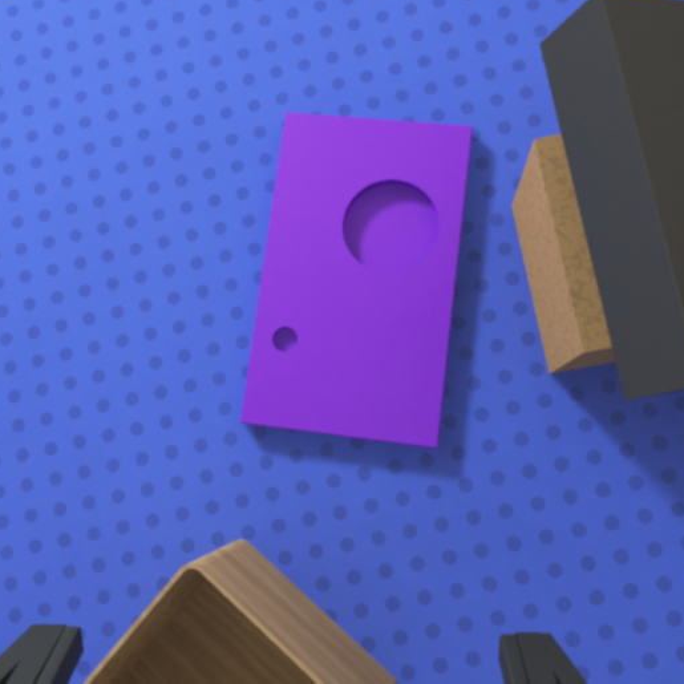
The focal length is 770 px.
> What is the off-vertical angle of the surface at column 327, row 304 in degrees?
90°
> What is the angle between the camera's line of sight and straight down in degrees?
10°
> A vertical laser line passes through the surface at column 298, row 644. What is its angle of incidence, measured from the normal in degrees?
90°
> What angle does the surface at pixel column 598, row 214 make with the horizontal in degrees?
61°
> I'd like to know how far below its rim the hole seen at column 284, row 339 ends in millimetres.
4 mm
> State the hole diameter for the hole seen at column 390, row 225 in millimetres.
42 mm
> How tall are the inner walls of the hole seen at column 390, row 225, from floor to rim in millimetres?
6 mm
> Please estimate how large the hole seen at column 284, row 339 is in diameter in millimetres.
11 mm
